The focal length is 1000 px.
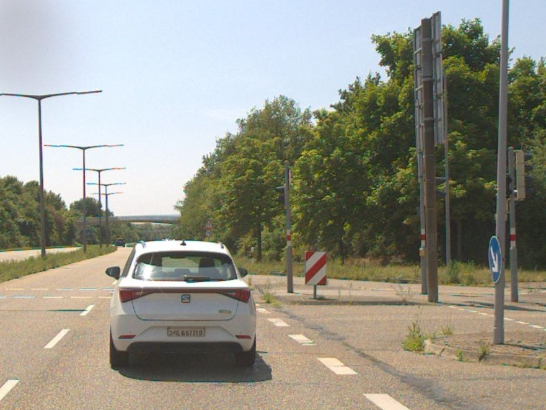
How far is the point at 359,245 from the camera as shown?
5469 centimetres

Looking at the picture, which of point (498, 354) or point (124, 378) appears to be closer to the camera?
point (124, 378)

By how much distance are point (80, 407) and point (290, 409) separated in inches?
74.5

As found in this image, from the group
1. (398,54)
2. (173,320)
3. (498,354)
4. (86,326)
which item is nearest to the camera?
(173,320)

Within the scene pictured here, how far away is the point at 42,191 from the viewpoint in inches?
2119

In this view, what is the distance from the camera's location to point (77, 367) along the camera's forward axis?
11.5 meters

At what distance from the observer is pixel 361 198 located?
50.2 m

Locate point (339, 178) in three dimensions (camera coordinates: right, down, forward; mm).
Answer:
(3321, -1274, 50412)

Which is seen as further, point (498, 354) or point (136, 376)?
point (498, 354)

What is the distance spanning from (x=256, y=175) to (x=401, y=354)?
44.5m

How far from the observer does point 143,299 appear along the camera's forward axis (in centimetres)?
1069

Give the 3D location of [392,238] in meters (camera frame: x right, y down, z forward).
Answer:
(6.24, 1.70, 53.06)

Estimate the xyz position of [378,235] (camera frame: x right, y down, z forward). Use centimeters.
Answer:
(570, 158, 5466)

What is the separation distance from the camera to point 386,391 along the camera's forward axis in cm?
992

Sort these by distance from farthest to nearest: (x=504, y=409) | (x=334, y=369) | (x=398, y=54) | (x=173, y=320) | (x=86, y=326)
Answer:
(x=398, y=54), (x=86, y=326), (x=334, y=369), (x=173, y=320), (x=504, y=409)

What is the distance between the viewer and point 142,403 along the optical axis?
29.6 feet

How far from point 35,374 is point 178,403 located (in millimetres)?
2657

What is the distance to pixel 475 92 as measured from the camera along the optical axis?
46927 millimetres

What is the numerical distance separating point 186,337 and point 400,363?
9.45 feet

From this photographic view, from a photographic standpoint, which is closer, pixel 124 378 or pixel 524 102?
pixel 124 378

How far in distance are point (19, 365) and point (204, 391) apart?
2924mm

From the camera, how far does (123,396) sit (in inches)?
388

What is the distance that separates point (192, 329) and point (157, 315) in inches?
15.8
